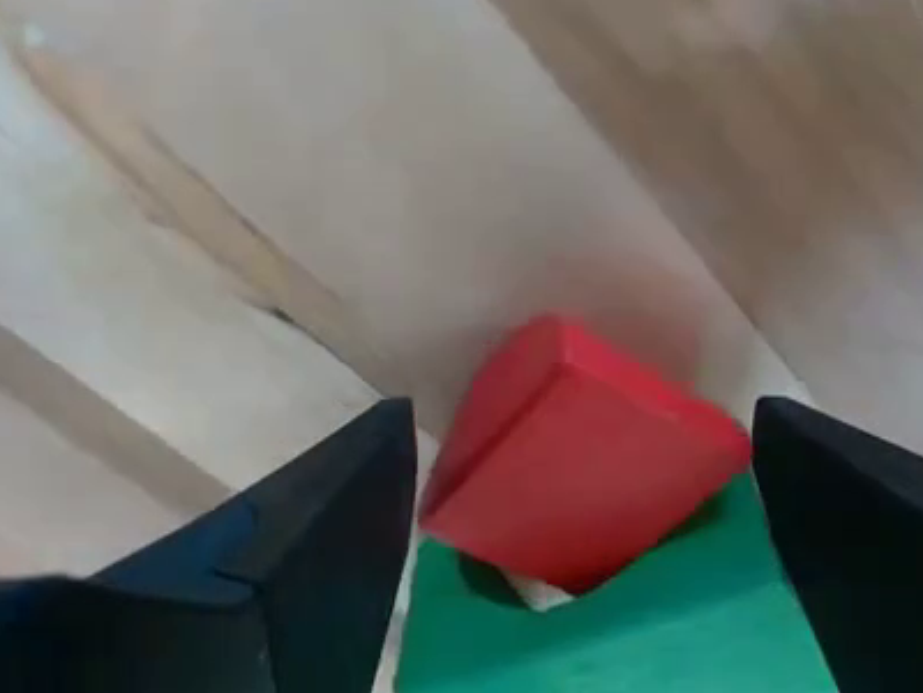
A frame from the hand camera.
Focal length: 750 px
**Starting from the centre of the picture, which direction leads toward the green block at pixel <686, 641>, right or left?**
right

**Pushing a blind up over this picture from the bottom, which disappears first: the green block at pixel <686, 641> or the red block at pixel <589, 456>?**
the green block

